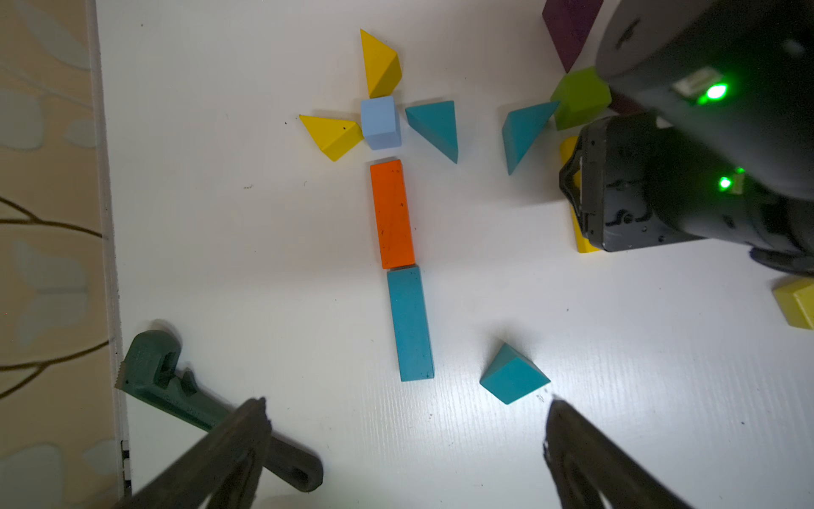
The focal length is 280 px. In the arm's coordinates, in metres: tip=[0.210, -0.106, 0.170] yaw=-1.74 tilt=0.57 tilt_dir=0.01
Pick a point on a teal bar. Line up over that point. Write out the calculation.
Teal bar: pixel (409, 324)
Going straight down, the gripper lands at: (426, 333)
Gap right in the picture: about -0.014 m
Gap up in the picture: about 0.007 m
Picture right, in the arm's axes = (cos(yaw), sin(yaw)) = (cos(-1.74), sin(-1.74)) = (-0.168, -0.986)
Picture up, in the arm's axes = (-sin(yaw), cos(yaw)) = (0.986, -0.168)
Move = gap right * picture right + gap up * picture up = -0.014 * (-0.168, -0.986) + 0.007 * (0.986, -0.168) = (0.009, 0.013) m
Goal = tip + move = (0.210, -0.106) + (0.009, 0.013) = (0.219, -0.093) m
Length of the move = sqrt(0.009^2 + 0.013^2) = 0.016 m
Lined up before moving (within 0.02 m)? 0.016 < 0.02, so yes
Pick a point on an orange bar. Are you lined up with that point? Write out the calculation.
Orange bar: pixel (392, 213)
Going straight down, the gripper lands at: (426, 333)
Gap right in the picture: about -0.029 m
Gap up in the picture: about 0.098 m
Picture right, in the arm's axes = (cos(yaw), sin(yaw)) = (cos(-1.74), sin(-1.74)) = (-0.168, -0.986)
Picture up, in the arm's axes = (-sin(yaw), cos(yaw)) = (0.986, -0.168)
Move = gap right * picture right + gap up * picture up = -0.029 * (-0.168, -0.986) + 0.098 * (0.986, -0.168) = (0.102, 0.012) m
Goal = tip + move = (0.210, -0.106) + (0.102, 0.012) = (0.312, -0.094) m
Length of the move = sqrt(0.102^2 + 0.012^2) = 0.103 m
Lined up (within 0.02 m)? 0.103 >= 0.02, so no
